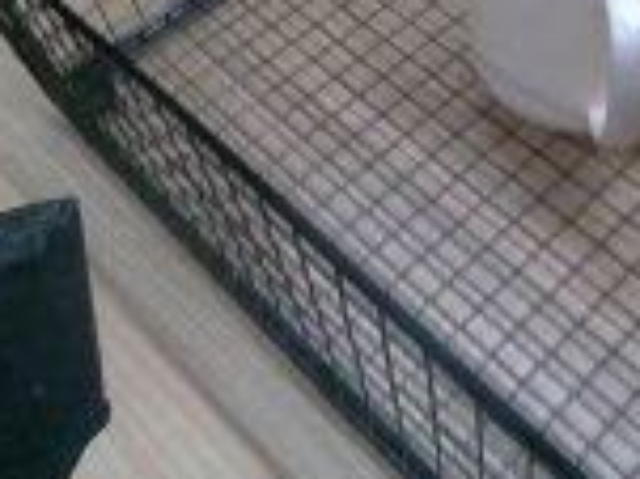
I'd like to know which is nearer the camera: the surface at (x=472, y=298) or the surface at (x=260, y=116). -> the surface at (x=472, y=298)
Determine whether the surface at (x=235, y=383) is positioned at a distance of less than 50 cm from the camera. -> yes
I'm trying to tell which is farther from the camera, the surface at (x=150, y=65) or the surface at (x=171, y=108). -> the surface at (x=150, y=65)
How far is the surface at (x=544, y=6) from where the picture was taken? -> approx. 25.4 cm
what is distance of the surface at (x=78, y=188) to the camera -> approx. 33.9 cm
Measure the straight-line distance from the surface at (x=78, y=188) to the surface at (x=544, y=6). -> approx. 17.6 cm
